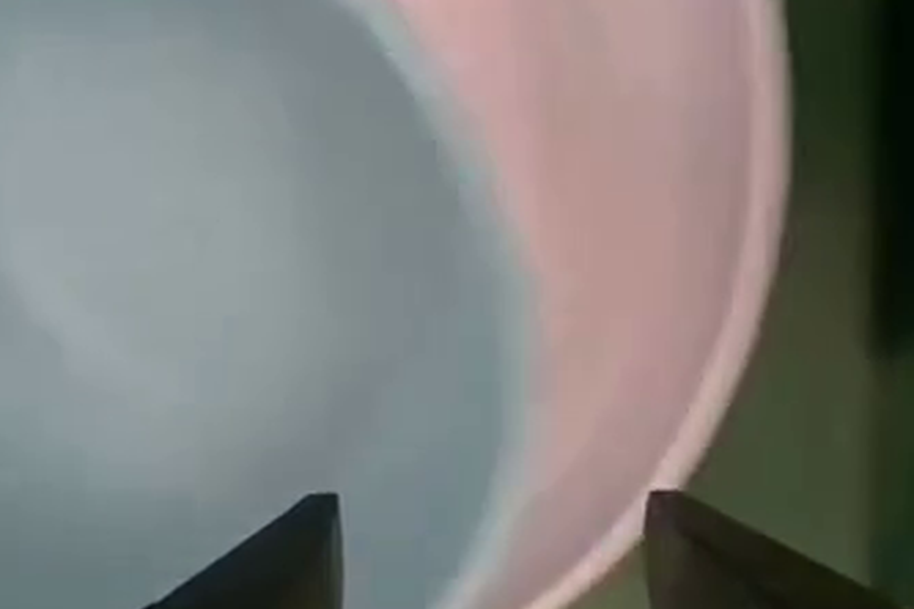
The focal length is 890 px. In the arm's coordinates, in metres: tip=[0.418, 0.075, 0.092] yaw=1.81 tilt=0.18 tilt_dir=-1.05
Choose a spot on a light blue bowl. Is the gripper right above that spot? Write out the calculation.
Light blue bowl: pixel (31, 234)
Going straight down, the gripper lands at: (533, 339)
Offset right in the picture ~ -0.111 m
Offset up in the picture ~ 0.015 m
Picture right, in the arm's axes = (cos(yaw), sin(yaw)) = (cos(1.81), sin(1.81)) = (-0.237, 0.972)
Picture up, in the arm's axes = (-sin(yaw), cos(yaw)) = (-0.972, -0.237)
Move = offset right * picture right + offset up * picture up = -0.111 * (-0.237, 0.972) + 0.015 * (-0.972, -0.237) = (0.012, -0.111) m
Target = tip + move = (0.418, 0.075) + (0.012, -0.111) = (0.430, -0.036) m
Length of the move = sqrt(0.012**2 + (-0.111)**2) = 0.112 m
Lined up (within 0.02 m)? 0.112 >= 0.02, so no
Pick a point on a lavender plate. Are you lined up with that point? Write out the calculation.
Lavender plate: pixel (638, 152)
Going straight down, the gripper lands at: (533, 339)
Offset right in the picture ~ 0.016 m
Offset up in the picture ~ 0.037 m
Picture right, in the arm's axes = (cos(yaw), sin(yaw)) = (cos(1.81), sin(1.81)) = (-0.237, 0.972)
Picture up, in the arm's axes = (-sin(yaw), cos(yaw)) = (-0.972, -0.237)
Move = offset right * picture right + offset up * picture up = 0.016 * (-0.237, 0.972) + 0.037 * (-0.972, -0.237) = (-0.040, 0.007) m
Target = tip + move = (0.418, 0.075) + (-0.040, 0.007) = (0.378, 0.082) m
Length of the move = sqrt((-0.040)**2 + 0.007**2) = 0.041 m
Lined up (within 0.02 m)? 0.041 >= 0.02, so no
